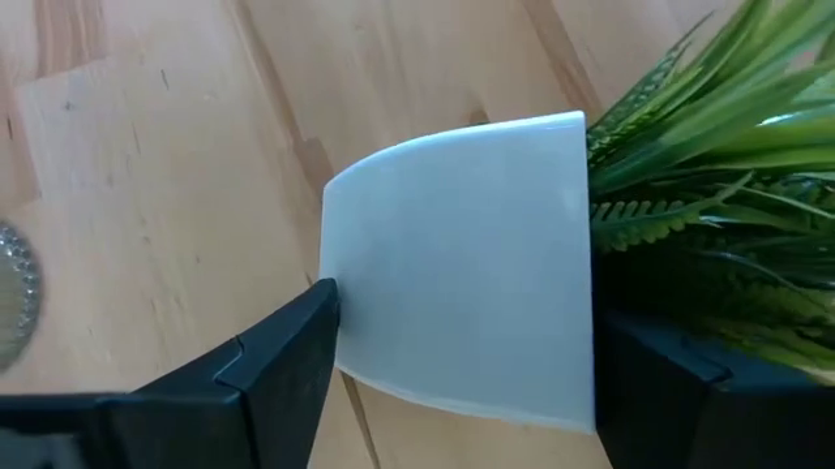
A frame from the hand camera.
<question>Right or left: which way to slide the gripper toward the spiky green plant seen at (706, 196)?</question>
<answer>Right.</answer>
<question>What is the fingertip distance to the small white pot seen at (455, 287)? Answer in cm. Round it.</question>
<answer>3 cm.</answer>
